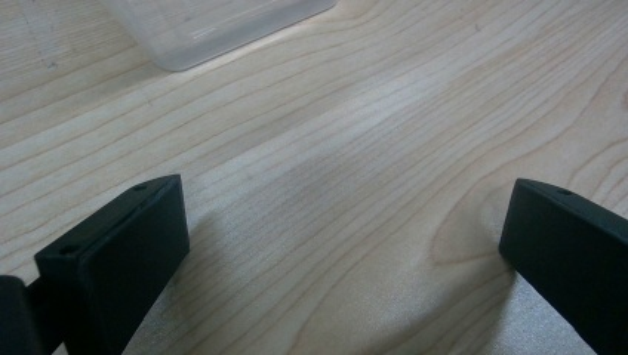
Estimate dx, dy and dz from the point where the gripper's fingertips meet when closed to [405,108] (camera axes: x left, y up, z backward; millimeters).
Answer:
(-24, 33, -6)

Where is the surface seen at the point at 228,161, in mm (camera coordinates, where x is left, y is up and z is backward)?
(29, 5, -110)

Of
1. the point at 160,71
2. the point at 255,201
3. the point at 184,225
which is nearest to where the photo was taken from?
the point at 184,225

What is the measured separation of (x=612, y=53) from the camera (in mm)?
132

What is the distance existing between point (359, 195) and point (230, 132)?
0.051m

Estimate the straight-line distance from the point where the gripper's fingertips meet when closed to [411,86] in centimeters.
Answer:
5.2

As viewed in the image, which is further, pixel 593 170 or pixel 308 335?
pixel 593 170

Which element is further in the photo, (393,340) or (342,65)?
(342,65)

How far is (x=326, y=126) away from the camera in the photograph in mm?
116

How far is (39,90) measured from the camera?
0.122 metres

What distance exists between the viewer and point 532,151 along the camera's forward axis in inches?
4.43

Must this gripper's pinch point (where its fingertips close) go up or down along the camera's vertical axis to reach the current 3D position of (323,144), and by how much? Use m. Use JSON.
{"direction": "up", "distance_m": 0.019}

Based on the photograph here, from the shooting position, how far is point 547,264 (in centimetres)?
7.4

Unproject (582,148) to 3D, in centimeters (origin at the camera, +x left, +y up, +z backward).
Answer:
(-9.5, 1.0, -11.3)

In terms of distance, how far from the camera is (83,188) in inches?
4.14

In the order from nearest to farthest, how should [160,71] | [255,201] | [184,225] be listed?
[184,225]
[255,201]
[160,71]

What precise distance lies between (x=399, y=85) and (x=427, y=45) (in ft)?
0.084

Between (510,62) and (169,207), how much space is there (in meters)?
0.137

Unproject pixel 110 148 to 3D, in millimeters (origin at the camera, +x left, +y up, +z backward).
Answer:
(71, 10, -112)

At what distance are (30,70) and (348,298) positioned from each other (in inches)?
5.84

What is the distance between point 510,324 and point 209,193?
0.097 m

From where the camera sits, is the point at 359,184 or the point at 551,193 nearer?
the point at 551,193

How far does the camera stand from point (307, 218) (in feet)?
0.334

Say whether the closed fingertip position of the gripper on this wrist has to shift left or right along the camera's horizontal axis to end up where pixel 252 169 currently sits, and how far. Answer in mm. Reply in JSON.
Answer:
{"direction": "left", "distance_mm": 30}

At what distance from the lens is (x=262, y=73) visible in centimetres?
12.6

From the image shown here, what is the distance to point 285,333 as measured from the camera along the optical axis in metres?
0.088

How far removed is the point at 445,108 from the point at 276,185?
0.069 metres
